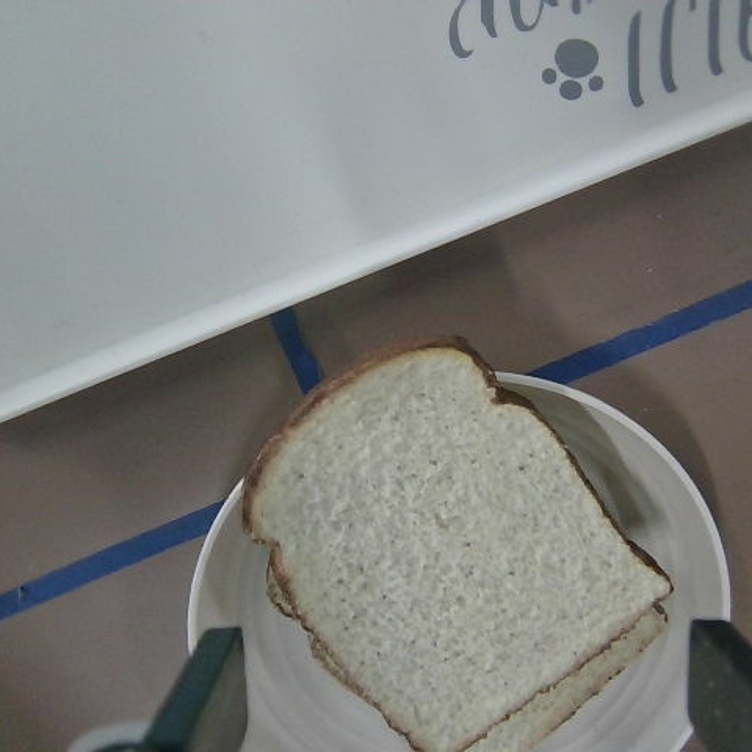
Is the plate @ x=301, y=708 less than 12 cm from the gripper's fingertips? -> No
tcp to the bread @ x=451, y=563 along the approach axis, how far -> About 7.2 cm along the axis.
